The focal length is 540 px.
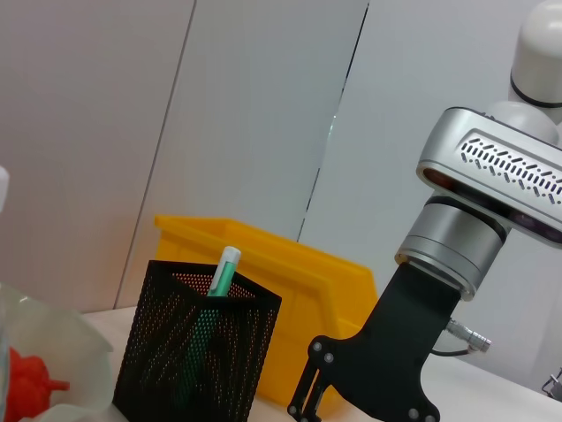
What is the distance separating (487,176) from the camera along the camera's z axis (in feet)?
0.971

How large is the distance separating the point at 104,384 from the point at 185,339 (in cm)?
5.7

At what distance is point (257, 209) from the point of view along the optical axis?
31.17 inches

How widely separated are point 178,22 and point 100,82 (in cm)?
11.2

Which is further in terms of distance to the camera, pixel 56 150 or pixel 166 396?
pixel 56 150

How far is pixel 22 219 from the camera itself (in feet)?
1.498

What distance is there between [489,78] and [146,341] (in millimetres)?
670

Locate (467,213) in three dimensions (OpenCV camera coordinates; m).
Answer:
(0.109, 0.002, 0.318)

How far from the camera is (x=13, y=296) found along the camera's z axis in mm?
394

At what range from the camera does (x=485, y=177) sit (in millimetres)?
296

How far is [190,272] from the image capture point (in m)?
0.413

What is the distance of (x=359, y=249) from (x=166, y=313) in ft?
1.900

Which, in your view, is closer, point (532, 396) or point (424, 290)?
point (424, 290)

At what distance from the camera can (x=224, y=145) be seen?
2.204 feet

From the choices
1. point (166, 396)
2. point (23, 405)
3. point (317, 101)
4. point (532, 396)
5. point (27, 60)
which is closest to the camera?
point (23, 405)

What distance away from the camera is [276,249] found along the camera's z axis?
1.977 feet

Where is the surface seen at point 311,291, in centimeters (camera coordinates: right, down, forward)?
(2.5, 6.7, 44.8)

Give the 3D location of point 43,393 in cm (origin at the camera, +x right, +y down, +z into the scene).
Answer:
(-13.0, 10.0, 29.7)

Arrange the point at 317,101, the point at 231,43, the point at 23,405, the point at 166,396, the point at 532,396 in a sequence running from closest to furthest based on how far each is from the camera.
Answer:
the point at 23,405 < the point at 166,396 < the point at 231,43 < the point at 532,396 < the point at 317,101

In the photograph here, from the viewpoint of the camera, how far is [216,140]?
652 mm

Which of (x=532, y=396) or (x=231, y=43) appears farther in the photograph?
(x=532, y=396)

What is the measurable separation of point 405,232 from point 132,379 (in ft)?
1.908

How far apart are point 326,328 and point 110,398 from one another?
0.653 feet
